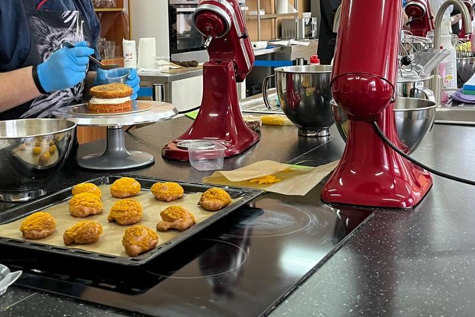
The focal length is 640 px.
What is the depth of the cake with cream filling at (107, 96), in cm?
164.6
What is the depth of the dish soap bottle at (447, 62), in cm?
263.5
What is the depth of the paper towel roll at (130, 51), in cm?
445.3
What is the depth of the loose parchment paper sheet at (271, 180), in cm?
136.5
